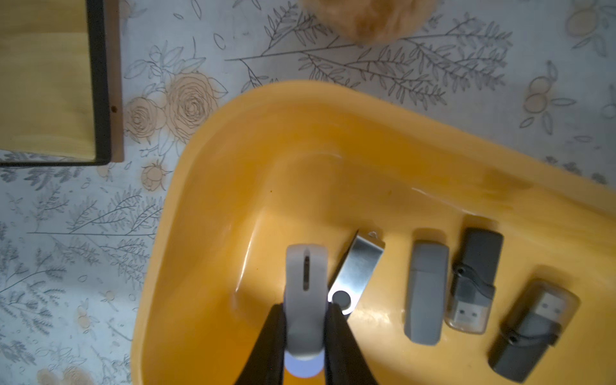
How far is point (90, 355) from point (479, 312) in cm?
31.2

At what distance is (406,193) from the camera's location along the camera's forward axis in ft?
0.407

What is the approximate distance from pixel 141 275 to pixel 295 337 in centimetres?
16.1

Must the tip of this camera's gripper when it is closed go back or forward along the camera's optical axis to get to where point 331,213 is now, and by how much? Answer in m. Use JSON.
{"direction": "forward", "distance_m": 0.039}

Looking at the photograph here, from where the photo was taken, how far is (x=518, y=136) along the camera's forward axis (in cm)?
11.2

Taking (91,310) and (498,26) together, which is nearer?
(498,26)

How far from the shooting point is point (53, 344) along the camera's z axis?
8.04 inches

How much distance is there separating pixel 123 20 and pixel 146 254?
15.8 cm

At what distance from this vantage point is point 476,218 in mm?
118

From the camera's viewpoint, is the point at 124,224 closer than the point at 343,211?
No

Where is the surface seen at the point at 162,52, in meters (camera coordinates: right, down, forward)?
(-0.096, -0.088, 0.145)

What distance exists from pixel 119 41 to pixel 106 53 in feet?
0.039

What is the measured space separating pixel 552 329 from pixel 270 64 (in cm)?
20.5

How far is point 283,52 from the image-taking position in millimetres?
130

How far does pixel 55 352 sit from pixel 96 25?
0.273m

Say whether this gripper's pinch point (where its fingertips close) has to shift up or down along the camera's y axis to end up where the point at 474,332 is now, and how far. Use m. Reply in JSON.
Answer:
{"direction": "down", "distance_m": 0.021}

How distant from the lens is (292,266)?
84 millimetres

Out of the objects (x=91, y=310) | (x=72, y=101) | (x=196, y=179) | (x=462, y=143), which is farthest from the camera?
(x=91, y=310)

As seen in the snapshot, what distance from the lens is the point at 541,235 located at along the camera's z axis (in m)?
0.113

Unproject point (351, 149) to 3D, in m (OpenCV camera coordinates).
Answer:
(0.026, -0.023, 0.123)

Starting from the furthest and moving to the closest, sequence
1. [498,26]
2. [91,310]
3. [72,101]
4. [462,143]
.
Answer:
[91,310] → [72,101] → [498,26] → [462,143]

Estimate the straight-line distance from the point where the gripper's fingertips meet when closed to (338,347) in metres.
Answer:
0.029

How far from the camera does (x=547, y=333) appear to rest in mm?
111

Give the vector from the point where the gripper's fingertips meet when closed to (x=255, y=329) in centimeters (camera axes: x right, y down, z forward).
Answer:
(-3.6, 4.0, 5.8)

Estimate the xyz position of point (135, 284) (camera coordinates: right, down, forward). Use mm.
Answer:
(-139, 71, 177)

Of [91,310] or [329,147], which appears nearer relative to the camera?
[329,147]

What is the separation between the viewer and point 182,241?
0.305 feet
